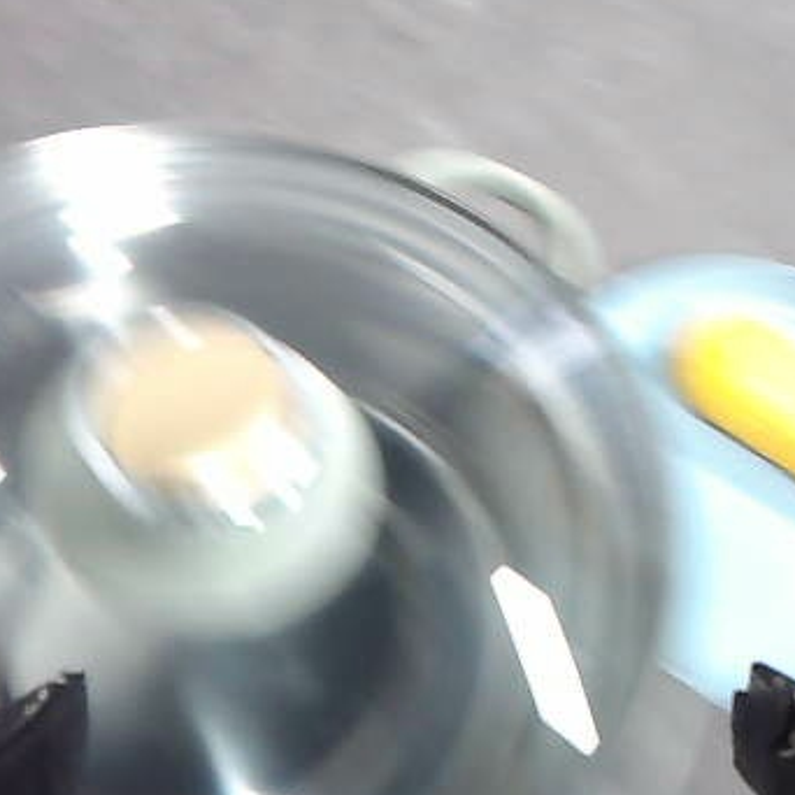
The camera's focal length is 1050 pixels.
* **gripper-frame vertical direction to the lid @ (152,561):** down
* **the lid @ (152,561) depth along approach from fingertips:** 4 inches
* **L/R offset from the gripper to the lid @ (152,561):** 2 inches left
